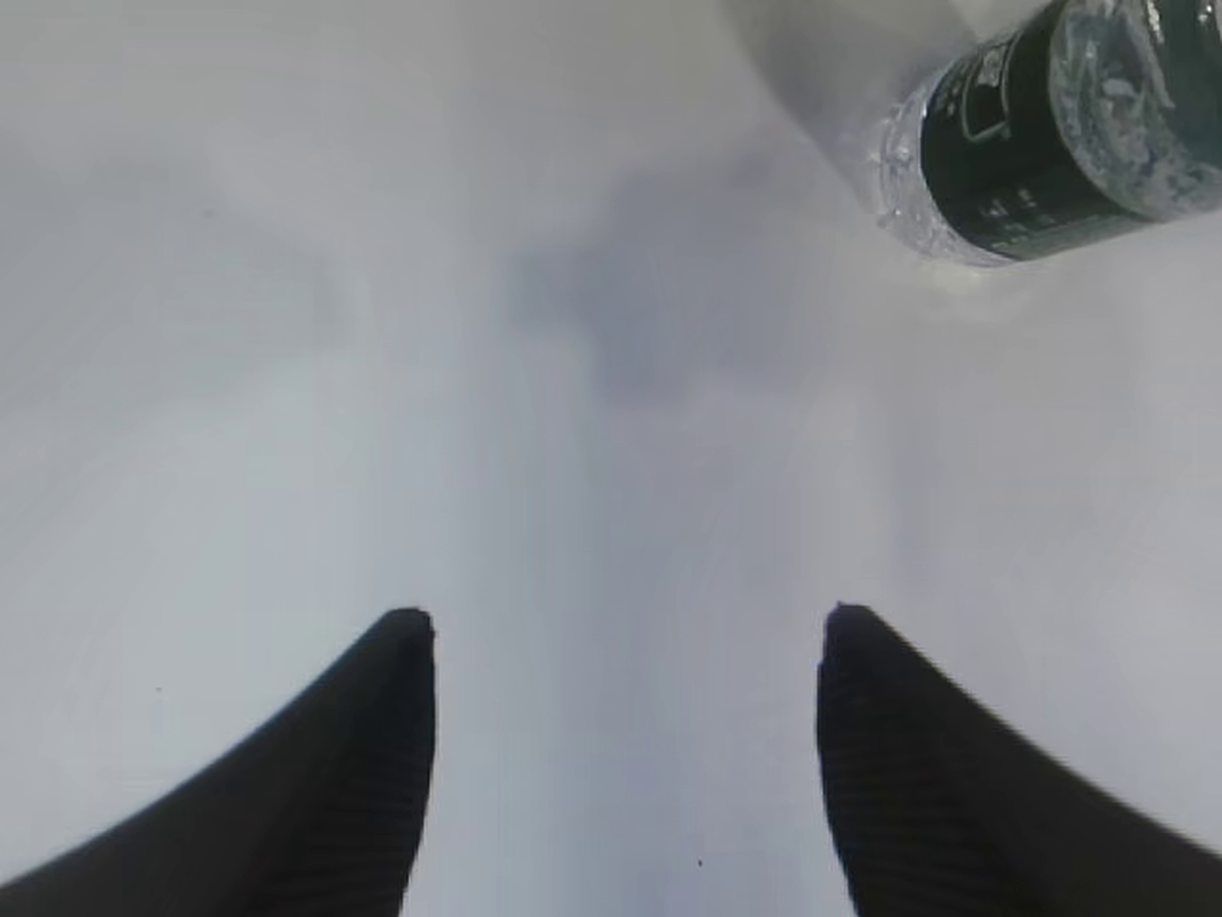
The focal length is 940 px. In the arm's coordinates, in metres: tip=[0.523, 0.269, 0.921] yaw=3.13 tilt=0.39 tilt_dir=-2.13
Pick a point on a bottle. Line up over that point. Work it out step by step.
Bottle: pixel (1072, 134)
Going straight down, the gripper lands at: (519, 527)
Gap right in the image ≈ 0.100 m
Gap up in the image ≈ 0.087 m
Image right, in the arm's axes = (cos(yaw), sin(yaw)) = (cos(3.13), sin(3.13)) = (-1.000, 0.012)
Image up, in the arm's axes = (-sin(yaw), cos(yaw)) = (-0.012, -1.000)
Move = gap right × image right + gap up × image up = 0.100 × (-1.000, 0.012) + 0.087 × (-0.012, -1.000) = (-0.101, -0.086) m
Target = tip + move = (0.523, 0.269) + (-0.101, -0.086) = (0.422, 0.183) m
Length of the move = √((-0.101)² + (-0.086)²) = 0.133 m
Lined up before moving (within 0.02 m)? 0.133 ≥ 0.02, so no
